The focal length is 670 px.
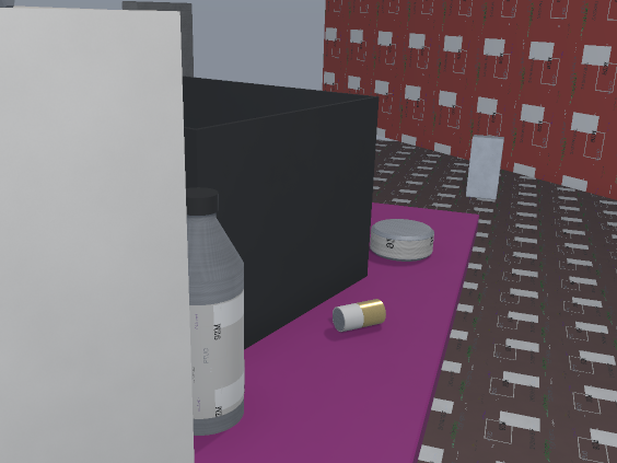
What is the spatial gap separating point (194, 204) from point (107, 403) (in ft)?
0.556

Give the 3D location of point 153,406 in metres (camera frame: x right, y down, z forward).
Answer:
(-0.085, 0.096, 0.363)

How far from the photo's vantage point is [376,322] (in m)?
0.692

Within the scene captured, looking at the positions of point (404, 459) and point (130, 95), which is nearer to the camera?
point (130, 95)

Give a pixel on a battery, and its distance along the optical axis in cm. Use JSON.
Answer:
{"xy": [359, 315], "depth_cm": 67.8}

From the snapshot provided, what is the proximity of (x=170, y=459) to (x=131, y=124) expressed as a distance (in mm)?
195

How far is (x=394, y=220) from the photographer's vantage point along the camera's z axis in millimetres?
939

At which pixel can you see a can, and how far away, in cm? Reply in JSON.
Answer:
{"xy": [402, 240], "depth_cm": 87.2}

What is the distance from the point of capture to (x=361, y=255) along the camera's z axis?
0.807m

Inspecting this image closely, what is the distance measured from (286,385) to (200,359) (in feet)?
0.388

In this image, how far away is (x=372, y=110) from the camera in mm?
756

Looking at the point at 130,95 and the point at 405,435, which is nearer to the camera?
the point at 130,95

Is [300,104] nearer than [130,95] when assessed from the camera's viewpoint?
No

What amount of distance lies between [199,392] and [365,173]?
0.366m

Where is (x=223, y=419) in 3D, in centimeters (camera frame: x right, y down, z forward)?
(-6.6, 14.6, 51.2)

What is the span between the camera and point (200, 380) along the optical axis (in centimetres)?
49.4

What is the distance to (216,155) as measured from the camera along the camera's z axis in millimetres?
551

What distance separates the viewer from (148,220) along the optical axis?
33.1 cm

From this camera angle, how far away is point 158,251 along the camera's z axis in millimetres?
340
